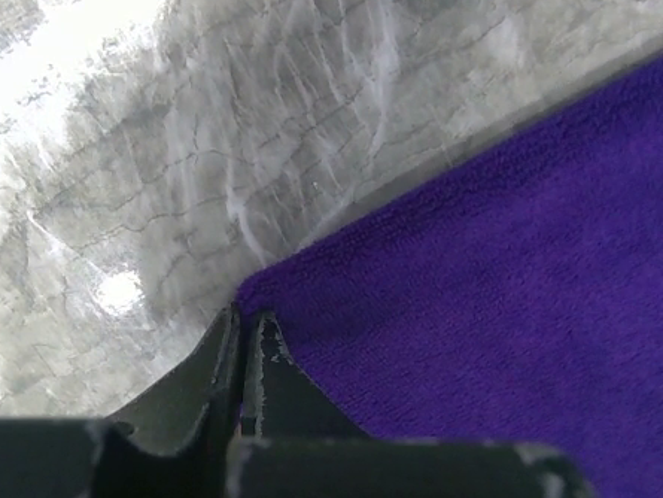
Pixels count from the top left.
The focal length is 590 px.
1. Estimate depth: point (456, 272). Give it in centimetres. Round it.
Roughly 15 centimetres.
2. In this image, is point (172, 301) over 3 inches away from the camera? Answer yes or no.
Yes.
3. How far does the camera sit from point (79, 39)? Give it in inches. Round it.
Roughly 5 inches.
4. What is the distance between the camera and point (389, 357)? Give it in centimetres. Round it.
Roughly 16 centimetres.
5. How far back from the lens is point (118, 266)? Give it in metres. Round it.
Roughly 0.14 metres.
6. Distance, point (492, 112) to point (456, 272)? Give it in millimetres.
Roughly 40 millimetres.
